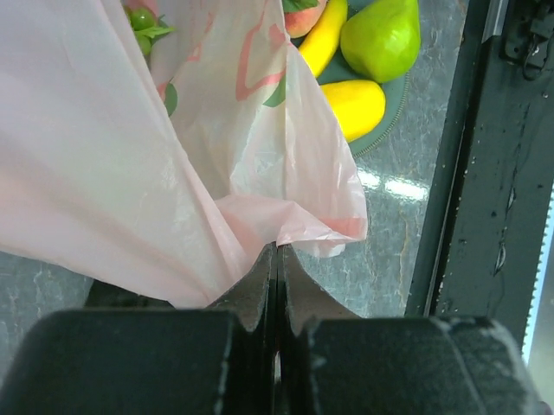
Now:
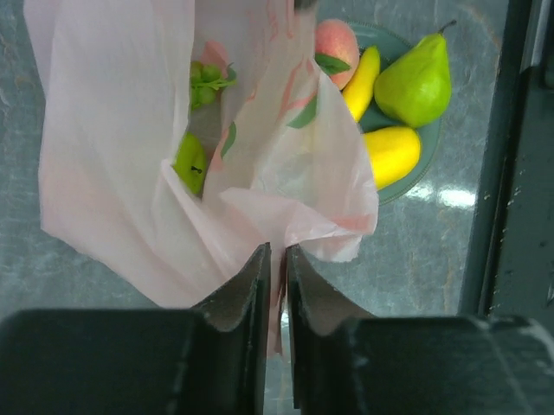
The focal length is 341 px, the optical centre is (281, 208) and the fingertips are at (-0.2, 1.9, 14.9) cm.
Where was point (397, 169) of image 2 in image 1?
[360, 126]
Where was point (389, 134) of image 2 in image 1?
[354, 89]
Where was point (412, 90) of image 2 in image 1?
[381, 37]
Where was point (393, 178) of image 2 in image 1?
[355, 134]
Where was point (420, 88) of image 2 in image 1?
[390, 35]
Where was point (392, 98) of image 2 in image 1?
[360, 44]
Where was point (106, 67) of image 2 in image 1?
out of view
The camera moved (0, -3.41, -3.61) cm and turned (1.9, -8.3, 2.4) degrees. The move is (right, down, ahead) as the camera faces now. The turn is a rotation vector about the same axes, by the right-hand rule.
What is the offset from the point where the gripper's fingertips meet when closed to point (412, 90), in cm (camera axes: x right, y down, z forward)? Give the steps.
Match in image 1: (381, 37)
Lens distortion: small
With the camera's turn undone = (381, 37) rotated by (-1.9, 8.3, -2.4) degrees = (428, 37)
Shift in y = 37 - 90 = -53 px
Pixels from centre = 37 - 208 = -171 px
Depth = (focal length * move down - pixels from centre * move ahead) / shift = (341 * (-3.41) - (-171) * (-3.61)) / (-53) = (-1162.81 - 617.31) / (-53) = -1780.12 / (-53) = 33.6 cm
Right of the camera ~ 13.0 cm
Down from the camera ~ -11.8 cm
From the fingertips = (right, down, depth) - fingertips = (13.0, -11.8, 33.6) - (-0.2, 1.9, 14.9) = (13.2, -13.7, 18.7) cm
Between the fingers? no
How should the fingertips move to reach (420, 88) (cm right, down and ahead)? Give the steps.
Match in image 1: (390, 35)
Lens distortion: small
With the camera's turn undone = (390, 35) rotated by (-1.9, 8.3, -2.4) degrees = (437, 34)
Shift in y = 34 - 88 = -54 px
Pixels from centre = 34 - 208 = -174 px
Depth = (focal length * move down - pixels from centre * move ahead) / shift = (341 * (-3.41) - (-174) * (-3.61)) / (-54) = (-1162.81 - 628.14) / (-54) = -1790.95 / (-54) = 33.2 cm
Right of the camera ~ 13.6 cm
Down from the camera ~ -11.8 cm
From the fingertips = (right, down, depth) - fingertips = (13.6, -11.8, 33.2) - (-0.2, 1.9, 14.9) = (13.8, -13.7, 18.3) cm
Between the fingers? no
